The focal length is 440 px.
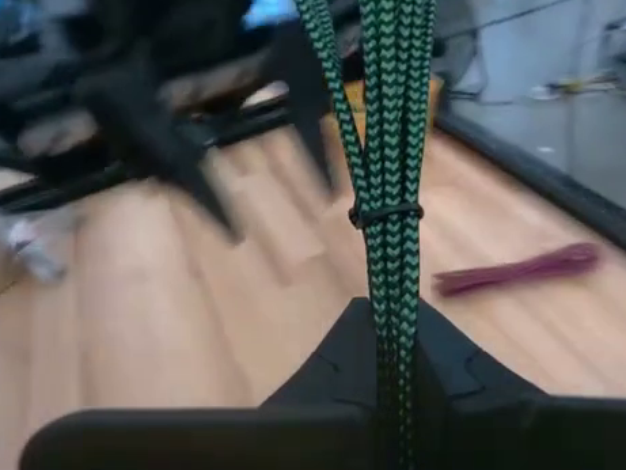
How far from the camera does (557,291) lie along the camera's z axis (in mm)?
404

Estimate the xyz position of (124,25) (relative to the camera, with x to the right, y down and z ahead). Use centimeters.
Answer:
(-7.9, -8.8, 19.0)

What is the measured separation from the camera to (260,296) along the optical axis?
465mm

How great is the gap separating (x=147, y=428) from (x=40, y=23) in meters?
1.39

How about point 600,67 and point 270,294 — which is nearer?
point 270,294

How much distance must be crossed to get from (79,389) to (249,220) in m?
0.26

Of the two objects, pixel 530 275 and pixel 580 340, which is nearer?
pixel 580 340

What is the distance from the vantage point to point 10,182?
0.71 metres

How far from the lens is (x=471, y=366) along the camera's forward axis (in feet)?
0.23

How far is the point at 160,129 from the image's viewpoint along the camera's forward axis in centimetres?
17.6

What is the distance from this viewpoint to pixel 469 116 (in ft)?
7.45

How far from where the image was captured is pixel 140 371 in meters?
0.42

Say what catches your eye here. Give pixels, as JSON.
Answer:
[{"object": "magenta cable", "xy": [516, 270]}, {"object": "green braided cable", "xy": [383, 155]}]

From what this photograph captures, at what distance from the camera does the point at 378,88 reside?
93 mm

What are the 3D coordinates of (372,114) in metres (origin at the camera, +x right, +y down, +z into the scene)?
(0.013, -0.025, 0.093)

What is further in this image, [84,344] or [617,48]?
[617,48]

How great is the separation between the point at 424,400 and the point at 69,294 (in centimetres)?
53.5

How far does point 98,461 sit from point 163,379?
0.41 meters
